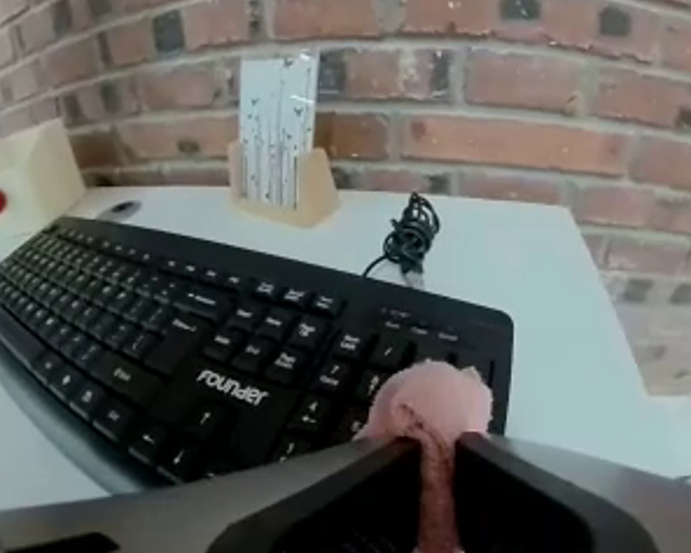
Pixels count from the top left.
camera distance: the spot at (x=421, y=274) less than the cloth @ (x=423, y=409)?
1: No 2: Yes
1
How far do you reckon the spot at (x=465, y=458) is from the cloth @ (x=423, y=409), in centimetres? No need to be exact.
2 centimetres.
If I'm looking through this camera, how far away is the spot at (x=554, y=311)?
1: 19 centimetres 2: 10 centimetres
1
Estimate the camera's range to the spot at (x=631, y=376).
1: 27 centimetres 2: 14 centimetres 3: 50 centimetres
2
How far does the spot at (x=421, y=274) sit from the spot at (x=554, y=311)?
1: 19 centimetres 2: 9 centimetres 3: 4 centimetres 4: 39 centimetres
2
